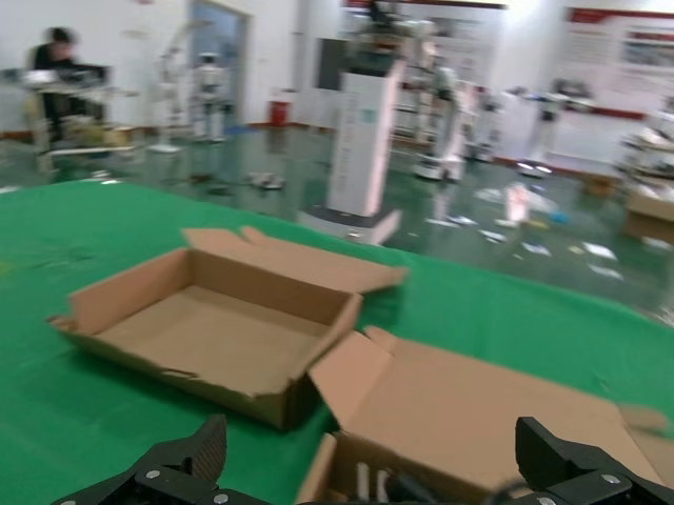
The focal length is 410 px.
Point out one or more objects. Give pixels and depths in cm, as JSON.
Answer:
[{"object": "empty box", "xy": [216, 336], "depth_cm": 46.5}]

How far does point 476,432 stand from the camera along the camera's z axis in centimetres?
32.3

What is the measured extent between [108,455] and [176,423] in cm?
5.3

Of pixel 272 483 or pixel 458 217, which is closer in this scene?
pixel 272 483

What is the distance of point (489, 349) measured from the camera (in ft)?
1.676

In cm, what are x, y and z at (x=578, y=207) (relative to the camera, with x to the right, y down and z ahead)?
(293.9, -58.0, 502.8)

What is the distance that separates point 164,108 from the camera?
533.4 cm

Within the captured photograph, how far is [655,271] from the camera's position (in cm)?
327.7

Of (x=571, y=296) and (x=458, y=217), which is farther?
(x=458, y=217)

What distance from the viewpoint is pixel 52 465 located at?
294 millimetres

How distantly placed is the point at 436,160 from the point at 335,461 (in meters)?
5.435

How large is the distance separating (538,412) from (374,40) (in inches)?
98.90

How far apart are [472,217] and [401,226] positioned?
0.932 m

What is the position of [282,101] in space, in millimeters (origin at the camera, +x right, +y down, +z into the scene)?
(-899, -2444, 6551)

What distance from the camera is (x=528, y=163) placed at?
20.120 ft

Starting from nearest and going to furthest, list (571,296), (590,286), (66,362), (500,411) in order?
(500,411), (66,362), (571,296), (590,286)

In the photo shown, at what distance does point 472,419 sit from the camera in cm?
34.2

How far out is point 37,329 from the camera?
43.6cm
